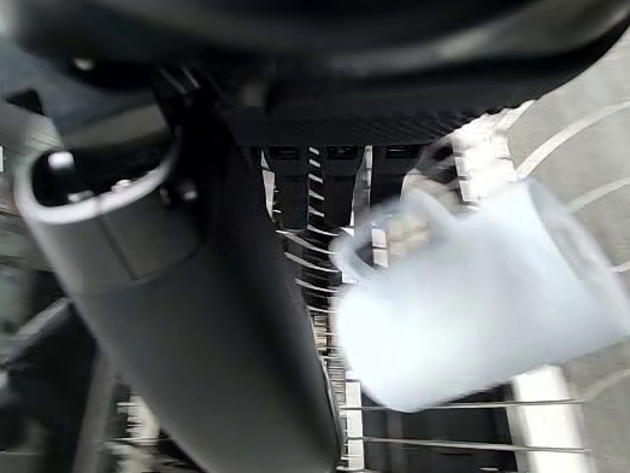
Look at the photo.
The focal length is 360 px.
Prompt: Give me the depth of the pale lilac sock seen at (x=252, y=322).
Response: Not in view.

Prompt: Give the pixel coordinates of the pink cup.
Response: Not in the image.

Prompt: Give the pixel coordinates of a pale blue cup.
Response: (x=508, y=302)

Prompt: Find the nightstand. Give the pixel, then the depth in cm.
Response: Nightstand not found.

